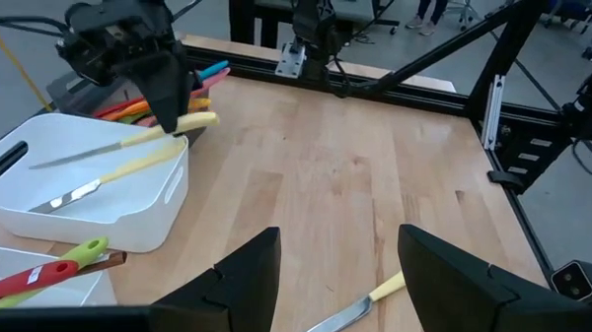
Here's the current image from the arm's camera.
Operator: Which sits closer to the frame's left border: the pale cream handle at x=161, y=156 or the pale yellow handle at x=396, y=282?
Robot: the pale cream handle
Operator: After a quarter turn clockwise, is the pale yellow handle at x=396, y=282 below or above the pale cream handle at x=161, y=156?
Robot: below
